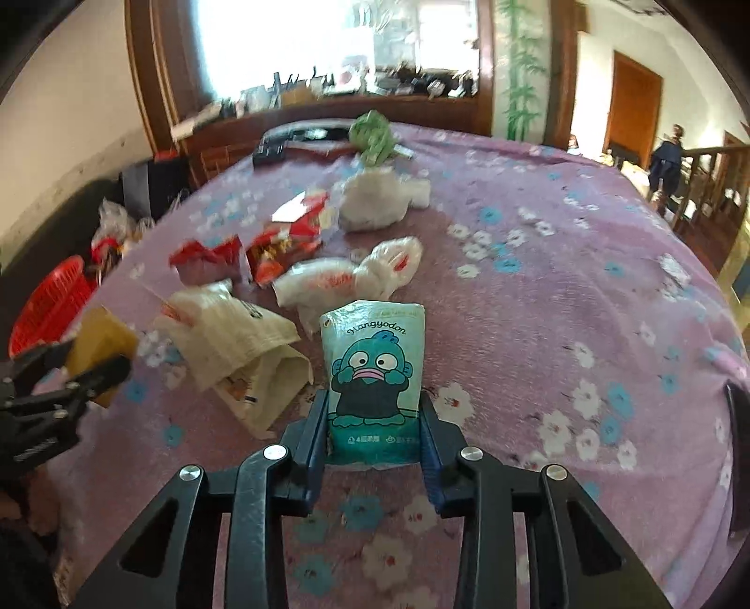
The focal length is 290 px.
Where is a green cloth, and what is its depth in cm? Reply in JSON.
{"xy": [371, 134], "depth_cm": 41.6}
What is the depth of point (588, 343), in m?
0.165
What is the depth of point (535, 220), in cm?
27.4
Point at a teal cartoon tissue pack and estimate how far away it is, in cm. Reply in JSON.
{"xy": [373, 343], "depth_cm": 11.2}
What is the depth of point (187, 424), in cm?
14.8
